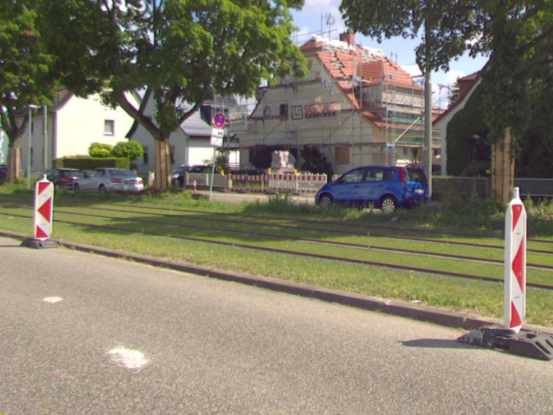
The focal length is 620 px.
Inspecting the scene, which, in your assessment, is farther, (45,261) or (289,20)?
(289,20)

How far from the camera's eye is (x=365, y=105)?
126 feet

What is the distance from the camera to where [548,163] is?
2357 cm

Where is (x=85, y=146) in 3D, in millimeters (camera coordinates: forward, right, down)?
(65101, -18893, -6091)

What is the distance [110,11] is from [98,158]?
2301cm

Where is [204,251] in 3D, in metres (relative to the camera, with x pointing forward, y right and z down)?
(11.36, -1.24, 0.74)

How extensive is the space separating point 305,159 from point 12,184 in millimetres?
18025

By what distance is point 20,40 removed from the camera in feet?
124

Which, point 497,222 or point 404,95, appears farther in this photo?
point 404,95

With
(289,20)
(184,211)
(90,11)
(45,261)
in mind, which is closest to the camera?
(45,261)

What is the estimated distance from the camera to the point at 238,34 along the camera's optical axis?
25.7 m

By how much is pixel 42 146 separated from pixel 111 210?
35285mm

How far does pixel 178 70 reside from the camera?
24923 millimetres

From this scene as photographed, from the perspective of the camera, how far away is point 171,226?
53.5 ft

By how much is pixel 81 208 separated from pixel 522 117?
54.7ft

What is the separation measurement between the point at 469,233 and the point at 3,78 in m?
38.6

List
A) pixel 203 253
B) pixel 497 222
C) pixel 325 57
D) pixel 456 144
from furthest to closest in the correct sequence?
pixel 325 57
pixel 456 144
pixel 497 222
pixel 203 253

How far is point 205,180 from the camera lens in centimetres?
4170

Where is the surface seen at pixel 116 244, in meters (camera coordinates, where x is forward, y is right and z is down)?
(11.77, -2.82, 0.62)

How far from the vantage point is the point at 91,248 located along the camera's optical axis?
11.5 meters

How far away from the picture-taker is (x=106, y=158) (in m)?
53.3

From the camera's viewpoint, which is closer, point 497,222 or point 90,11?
point 497,222

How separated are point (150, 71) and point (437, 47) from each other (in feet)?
40.4
